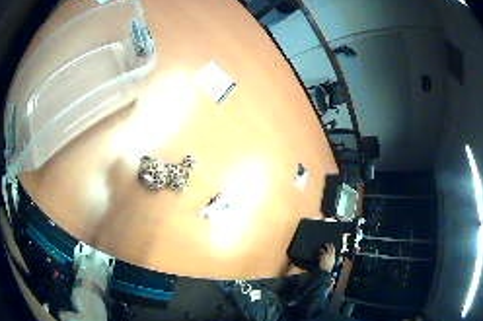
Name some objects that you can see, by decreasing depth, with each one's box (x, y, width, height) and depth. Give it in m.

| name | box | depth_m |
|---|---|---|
| white card | [294, 169, 16, 22] | 0.993 |
| black laptop | [286, 218, 70, 52] | 0.818 |
| white card | [195, 60, 41, 43] | 0.526 |
| leopard print plush toy | [166, 156, 29, 35] | 0.374 |
| leopard print plush toy | [138, 156, 29, 35] | 0.318 |

